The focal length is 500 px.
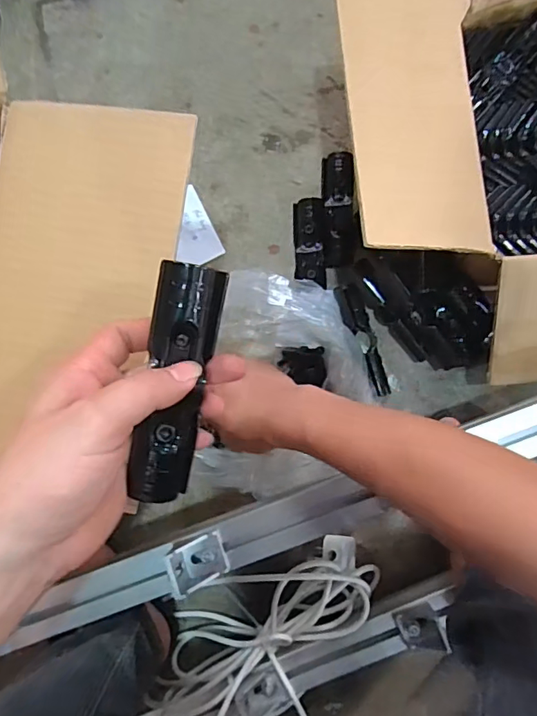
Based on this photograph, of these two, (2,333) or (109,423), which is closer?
(109,423)

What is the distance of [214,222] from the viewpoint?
0.607 metres

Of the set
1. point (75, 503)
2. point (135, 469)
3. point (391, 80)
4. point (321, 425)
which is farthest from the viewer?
point (391, 80)

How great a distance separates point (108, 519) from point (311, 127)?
532 mm

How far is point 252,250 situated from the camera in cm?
60.4

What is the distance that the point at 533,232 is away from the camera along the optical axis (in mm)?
506

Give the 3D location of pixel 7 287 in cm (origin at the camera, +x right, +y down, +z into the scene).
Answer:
(-17.5, -4.7, 33.4)

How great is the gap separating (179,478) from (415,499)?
0.142 metres

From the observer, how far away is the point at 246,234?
0.605 m

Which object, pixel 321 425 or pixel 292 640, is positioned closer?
pixel 321 425

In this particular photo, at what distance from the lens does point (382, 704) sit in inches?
21.68

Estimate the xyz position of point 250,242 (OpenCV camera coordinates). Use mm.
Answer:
(-22, -140, 605)

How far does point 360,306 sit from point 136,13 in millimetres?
470

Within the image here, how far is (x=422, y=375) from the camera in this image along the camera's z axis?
1.896ft

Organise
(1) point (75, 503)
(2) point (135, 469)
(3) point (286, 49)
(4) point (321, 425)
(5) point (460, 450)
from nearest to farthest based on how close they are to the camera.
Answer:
(1) point (75, 503) < (2) point (135, 469) < (5) point (460, 450) < (4) point (321, 425) < (3) point (286, 49)

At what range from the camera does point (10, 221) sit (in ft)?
1.114

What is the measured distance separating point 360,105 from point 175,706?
0.602 meters

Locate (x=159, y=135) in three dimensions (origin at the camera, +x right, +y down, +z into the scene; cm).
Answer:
(-7.3, -14.9, 33.3)

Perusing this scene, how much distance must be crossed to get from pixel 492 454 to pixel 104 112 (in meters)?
0.334

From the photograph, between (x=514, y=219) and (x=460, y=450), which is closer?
(x=460, y=450)

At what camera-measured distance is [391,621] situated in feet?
1.675

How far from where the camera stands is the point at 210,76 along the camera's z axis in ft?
2.026

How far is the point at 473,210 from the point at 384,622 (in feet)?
1.352
